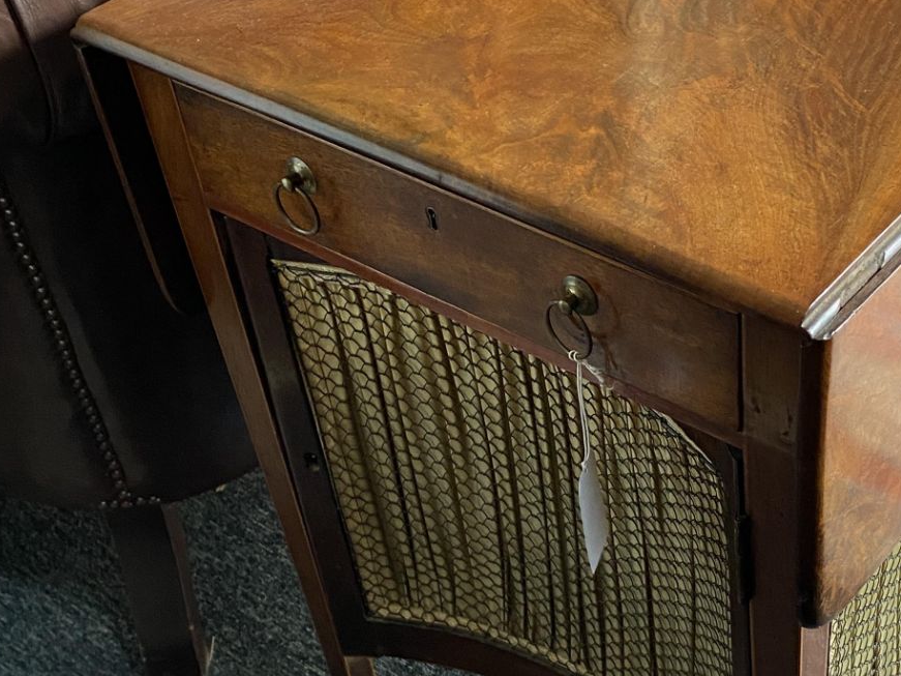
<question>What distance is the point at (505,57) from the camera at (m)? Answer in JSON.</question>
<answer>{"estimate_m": 1.30}</answer>
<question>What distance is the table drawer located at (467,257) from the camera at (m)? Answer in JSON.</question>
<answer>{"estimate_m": 1.27}</answer>
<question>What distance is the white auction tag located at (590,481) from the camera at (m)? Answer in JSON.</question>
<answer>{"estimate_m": 1.37}</answer>
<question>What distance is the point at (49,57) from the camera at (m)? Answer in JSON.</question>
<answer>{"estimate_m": 1.38}</answer>
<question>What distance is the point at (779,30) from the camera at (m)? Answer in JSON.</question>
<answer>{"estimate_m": 1.32}</answer>
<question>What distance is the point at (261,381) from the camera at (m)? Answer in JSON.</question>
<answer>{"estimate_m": 1.52}</answer>
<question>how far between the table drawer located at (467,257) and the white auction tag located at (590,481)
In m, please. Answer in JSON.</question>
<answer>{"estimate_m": 0.17}</answer>
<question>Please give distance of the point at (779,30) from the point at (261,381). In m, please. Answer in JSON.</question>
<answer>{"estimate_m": 0.45}</answer>
